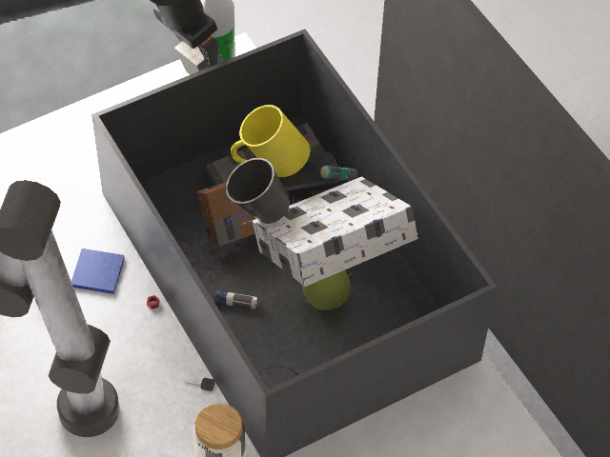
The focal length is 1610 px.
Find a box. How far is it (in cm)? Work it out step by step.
Pixel: (336, 230)
Opposite edges: (268, 257), (404, 202)
Size in pixels = sqrt((404 - 268)^2 + (257 - 202)^2) = 147 px
Actual size ≈ 23.5 cm
Depth = focal length * actual size / size in pixels = 1610 * 23.5 / 147 = 257.4 cm
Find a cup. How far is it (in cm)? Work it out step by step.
Pixel: (258, 190)
Opposite edges: (241, 163), (271, 222)
Size in pixels = sqrt((271 - 241)^2 + (222 - 163)^2) = 66 px
Actual size ≈ 10.6 cm
Depth = focal length * actual size / size in pixels = 1610 * 10.6 / 66 = 258.6 cm
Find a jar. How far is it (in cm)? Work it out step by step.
Pixel: (219, 432)
Opposite edges: (193, 430), (244, 430)
Size in pixels = 244 - 193 = 51 px
Actual size ≈ 7.5 cm
Depth = focal length * actual size / size in pixels = 1610 * 7.5 / 51 = 236.8 cm
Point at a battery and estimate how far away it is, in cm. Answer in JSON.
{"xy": [235, 300], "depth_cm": 266.9}
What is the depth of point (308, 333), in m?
2.657
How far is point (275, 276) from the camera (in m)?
2.721
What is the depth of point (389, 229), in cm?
253.6
